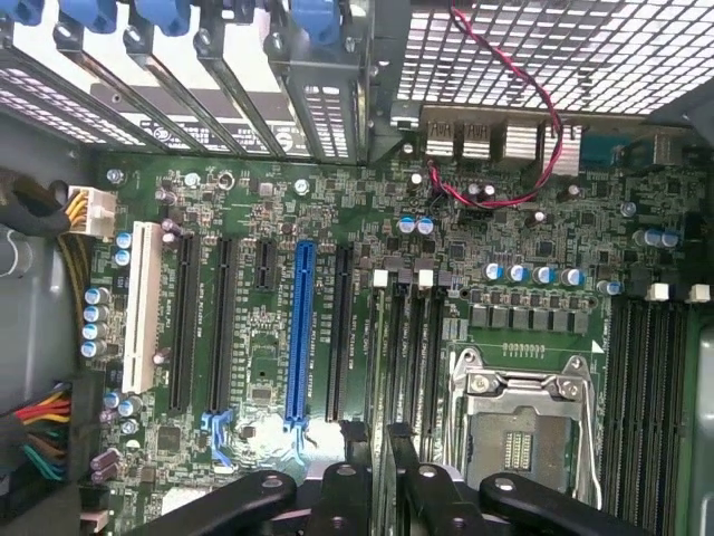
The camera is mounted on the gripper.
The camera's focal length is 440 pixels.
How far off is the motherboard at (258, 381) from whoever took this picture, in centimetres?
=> approx. 23.0 centimetres
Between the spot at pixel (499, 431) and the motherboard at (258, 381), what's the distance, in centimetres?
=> approx. 12.8 centimetres
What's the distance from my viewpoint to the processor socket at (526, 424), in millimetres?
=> approx. 224 millimetres
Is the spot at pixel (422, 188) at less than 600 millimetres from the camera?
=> yes
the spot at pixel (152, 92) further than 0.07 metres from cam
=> yes
